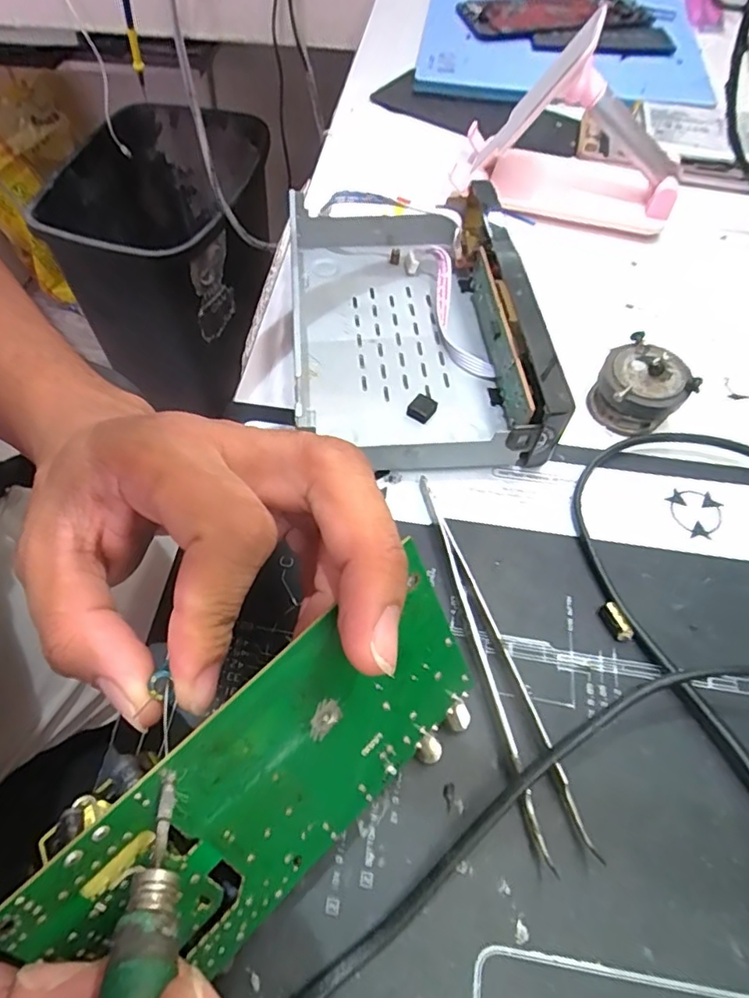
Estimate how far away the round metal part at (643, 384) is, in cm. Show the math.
Edges: (599, 423), (673, 353)
Real size ≈ 4.7 cm
Size in the image = √((673 - 599)² + (423 - 353)²) = 102 px
Focal length ≈ 560 px
Distance = focal length · real size / size in the image = 560 · 4.7 / 102 = 25.8 cm
